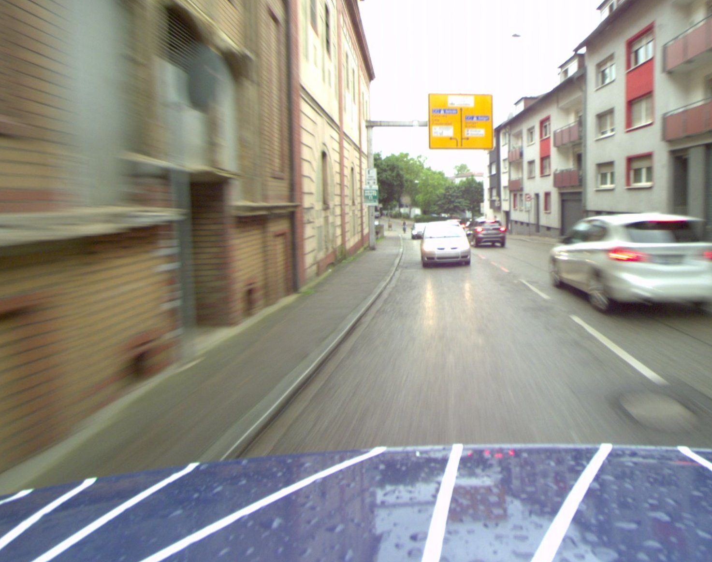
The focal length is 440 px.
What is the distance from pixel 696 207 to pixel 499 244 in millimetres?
11986

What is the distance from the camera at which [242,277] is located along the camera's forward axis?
710 centimetres

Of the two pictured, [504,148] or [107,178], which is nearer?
[107,178]

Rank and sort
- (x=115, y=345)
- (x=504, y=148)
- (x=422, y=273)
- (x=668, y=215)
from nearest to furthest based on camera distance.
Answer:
(x=115, y=345) → (x=422, y=273) → (x=668, y=215) → (x=504, y=148)

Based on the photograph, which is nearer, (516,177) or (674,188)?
(674,188)

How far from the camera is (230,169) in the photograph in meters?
7.30

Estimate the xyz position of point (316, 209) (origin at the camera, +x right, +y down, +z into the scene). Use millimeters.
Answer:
(-921, -1923, 12075)

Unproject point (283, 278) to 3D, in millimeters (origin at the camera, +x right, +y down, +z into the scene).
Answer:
(-1270, -75, 9160)

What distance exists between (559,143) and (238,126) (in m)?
25.3

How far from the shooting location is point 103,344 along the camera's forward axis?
4.20 meters

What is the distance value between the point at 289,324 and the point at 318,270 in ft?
16.1

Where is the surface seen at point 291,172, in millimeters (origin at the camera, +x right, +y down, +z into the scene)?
(-1193, -2189, 9101)

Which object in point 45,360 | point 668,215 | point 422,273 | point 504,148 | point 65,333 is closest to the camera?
point 45,360

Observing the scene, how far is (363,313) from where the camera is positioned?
27.3ft

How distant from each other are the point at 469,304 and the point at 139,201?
5.78 meters

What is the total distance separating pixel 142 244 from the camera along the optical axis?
4.36 meters

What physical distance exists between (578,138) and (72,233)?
2581cm

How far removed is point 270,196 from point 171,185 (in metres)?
3.42

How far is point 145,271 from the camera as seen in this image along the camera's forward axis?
4.67m

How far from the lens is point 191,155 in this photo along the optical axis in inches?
234

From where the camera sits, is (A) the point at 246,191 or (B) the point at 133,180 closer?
(B) the point at 133,180

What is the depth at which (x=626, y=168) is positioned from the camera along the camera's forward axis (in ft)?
60.1

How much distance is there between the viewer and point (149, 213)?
186 inches
